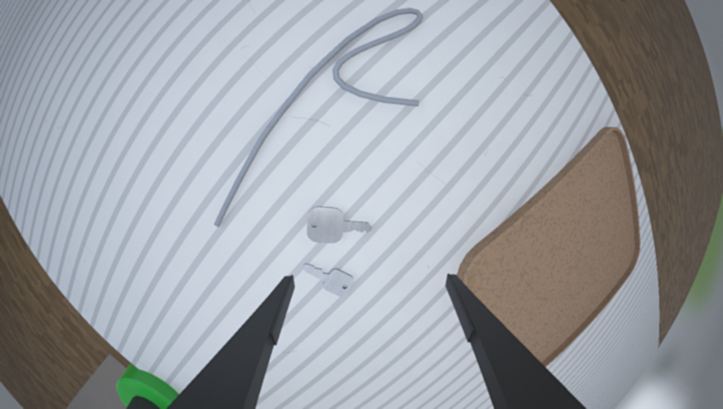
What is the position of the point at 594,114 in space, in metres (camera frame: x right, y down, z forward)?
(0.247, -0.095, 0.213)

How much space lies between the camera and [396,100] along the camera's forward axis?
0.181 meters

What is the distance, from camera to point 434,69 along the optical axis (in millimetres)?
184

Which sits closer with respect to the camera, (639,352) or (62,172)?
(62,172)

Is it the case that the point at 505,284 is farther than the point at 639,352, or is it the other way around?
the point at 639,352

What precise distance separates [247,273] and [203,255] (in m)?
0.038

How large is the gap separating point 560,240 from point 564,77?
0.161 meters

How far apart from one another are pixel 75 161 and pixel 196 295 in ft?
0.548

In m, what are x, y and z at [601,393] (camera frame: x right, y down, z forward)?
(0.539, 0.424, 0.357)

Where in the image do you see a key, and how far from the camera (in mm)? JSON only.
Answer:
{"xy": [331, 225], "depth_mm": 192}

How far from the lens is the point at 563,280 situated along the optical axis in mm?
241

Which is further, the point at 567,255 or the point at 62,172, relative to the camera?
the point at 567,255

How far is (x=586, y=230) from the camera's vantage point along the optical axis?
0.234m

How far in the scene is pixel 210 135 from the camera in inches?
6.73

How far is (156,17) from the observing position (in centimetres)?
14.3

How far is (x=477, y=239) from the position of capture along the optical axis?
215 millimetres

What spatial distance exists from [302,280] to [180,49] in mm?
198

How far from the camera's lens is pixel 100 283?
6.85 inches

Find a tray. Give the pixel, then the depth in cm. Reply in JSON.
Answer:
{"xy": [562, 250], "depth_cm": 23.2}
